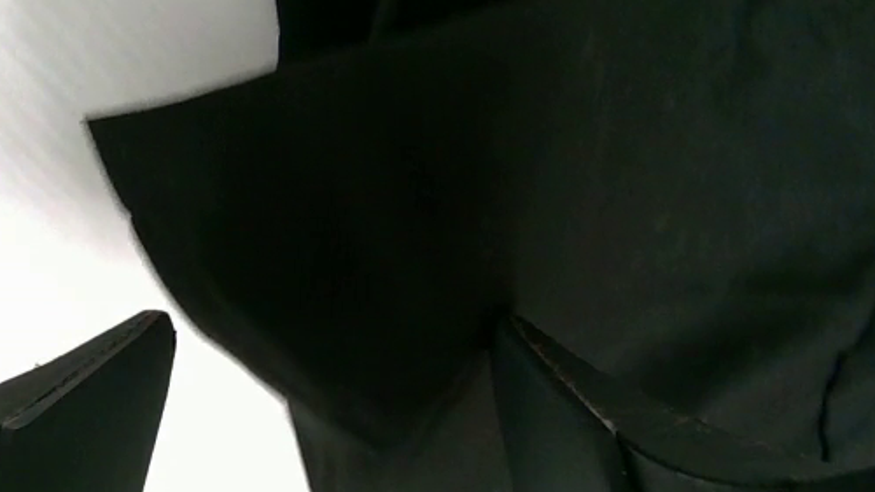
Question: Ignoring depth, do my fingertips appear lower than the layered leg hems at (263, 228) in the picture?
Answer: Yep

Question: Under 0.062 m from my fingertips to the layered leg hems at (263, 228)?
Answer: Yep

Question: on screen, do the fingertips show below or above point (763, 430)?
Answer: Above

